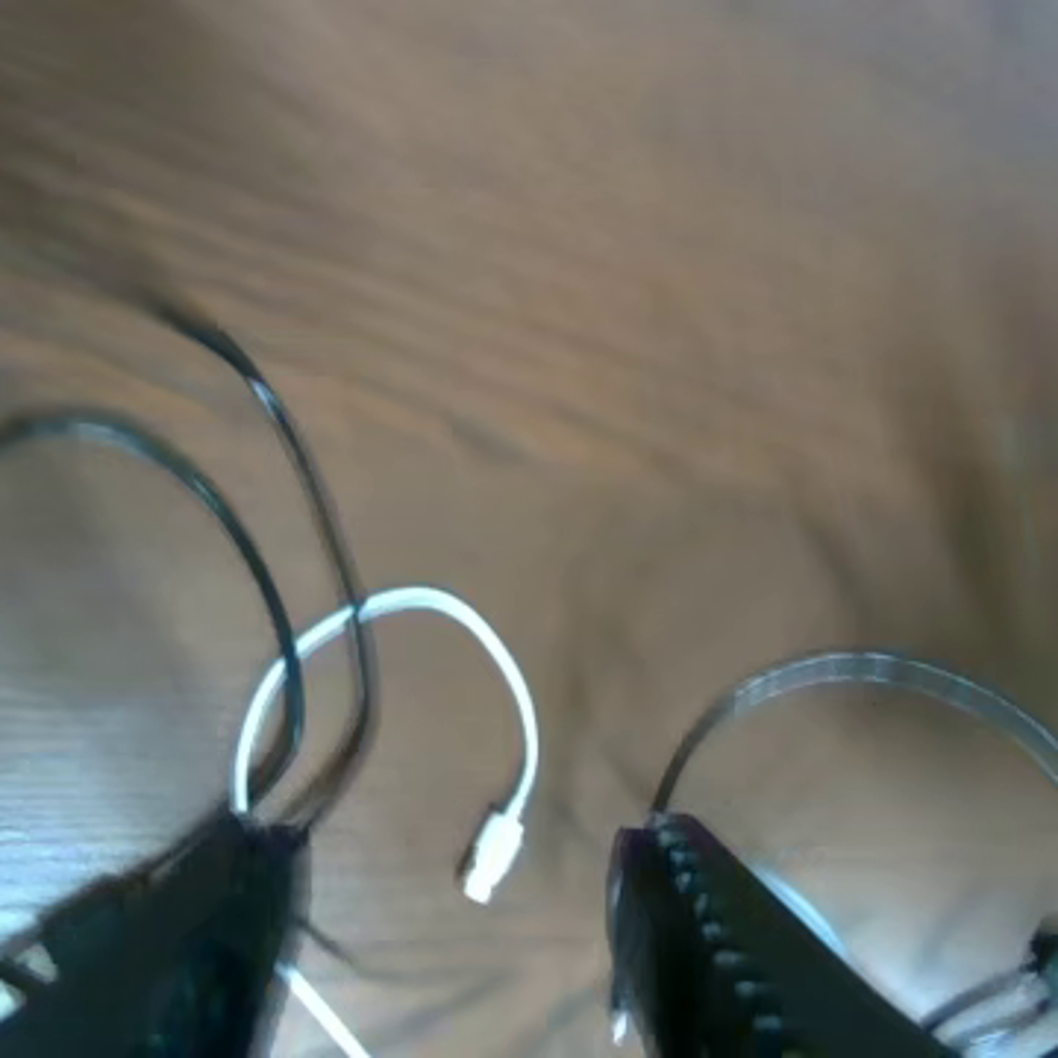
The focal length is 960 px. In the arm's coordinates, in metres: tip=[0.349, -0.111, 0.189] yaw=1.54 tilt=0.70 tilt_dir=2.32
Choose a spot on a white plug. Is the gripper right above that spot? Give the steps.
White plug: pixel (501, 836)
Going straight down, the gripper lands at: (92, 660)
Offset right in the picture ≈ 0.136 m
Offset up in the picture ≈ -0.069 m
Picture right, in the arm's axes = (cos(yaw), sin(yaw)) = (cos(1.54), sin(1.54)) = (0.031, 1.000)
Picture up, in the arm's axes = (-sin(yaw), cos(yaw)) = (-1.000, 0.031)
Move = offset right * picture right + offset up * picture up = 0.136 * (0.031, 1.000) + (-0.069) * (-1.000, 0.031) = (0.073, 0.134) m
Target = tip + move = (0.349, -0.111) + (0.073, 0.134) = (0.422, 0.023) m
Distance to move = sqrt(0.073^2 + 0.134^2) = 0.153 m
Lined up (within 0.02 m)? 0.153 >= 0.02, so no
